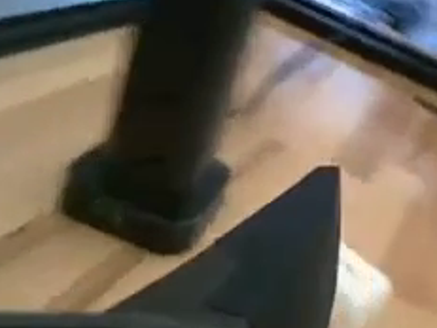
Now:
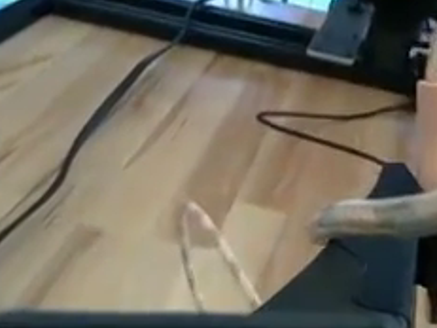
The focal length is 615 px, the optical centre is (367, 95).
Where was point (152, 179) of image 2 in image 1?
[319, 126]
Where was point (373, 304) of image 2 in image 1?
on the gripper
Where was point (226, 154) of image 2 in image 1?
[376, 127]
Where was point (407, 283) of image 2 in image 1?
on the gripper
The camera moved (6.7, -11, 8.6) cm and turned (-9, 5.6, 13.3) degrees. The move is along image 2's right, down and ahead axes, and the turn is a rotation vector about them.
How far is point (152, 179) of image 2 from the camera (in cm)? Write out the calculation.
In image 1: (319, 126)
Lens distortion: small
With the camera's turn undone = (319, 126) rotated by (9, -5.6, -13.3) degrees = (255, 47)
Shift in y = 47 - 179 = -132 px
Pixels from centre = 47 - 95 = -48 px
Depth = (focal length × move down - pixels from centre × move ahead) / shift = (615 × (-11) - (-48) × 8.6) / (-132) = (-6765 - (-412.8)) / (-132) = -6352.2 / (-132) = 48.1 cm
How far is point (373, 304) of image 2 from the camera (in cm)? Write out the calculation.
In image 1: it moves with the camera, so can't triangulate
Estimated depth ≈ 6.1 cm
